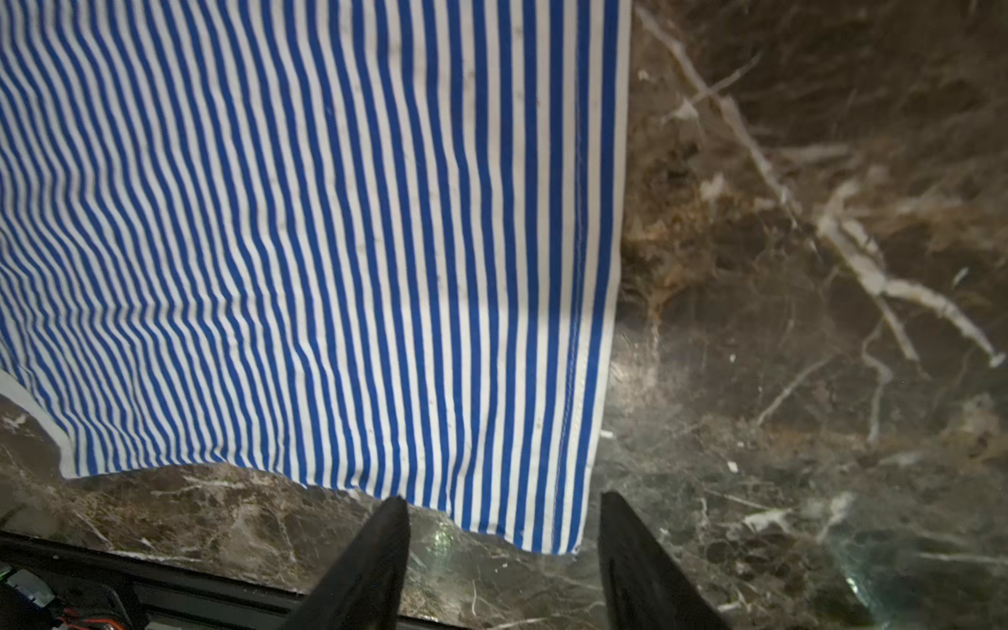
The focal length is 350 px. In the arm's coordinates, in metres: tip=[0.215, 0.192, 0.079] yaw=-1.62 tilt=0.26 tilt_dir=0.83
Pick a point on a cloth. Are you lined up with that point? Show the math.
Cloth: at (313, 193)
Going straight down, the gripper lands at: (536, 384)
Error right in the image ≈ -0.100 m
Error up in the image ≈ 0.077 m
Image right, in the arm's axes = (cos(yaw), sin(yaw)) = (cos(-1.62), sin(-1.62)) = (-0.049, -0.999)
Image up, in the arm's axes = (-sin(yaw), cos(yaw)) = (0.999, -0.049)
Move = error right × image right + error up × image up = -0.100 × (-0.049, -0.999) + 0.077 × (0.999, -0.049) = (0.082, 0.096) m
New position = tip + move = (0.215, 0.192) + (0.082, 0.096) = (0.297, 0.288) m
Distance to move = √(0.082² + 0.096²) = 0.126 m
Lined up (within 0.02 m)? 0.126 ≥ 0.02, so no
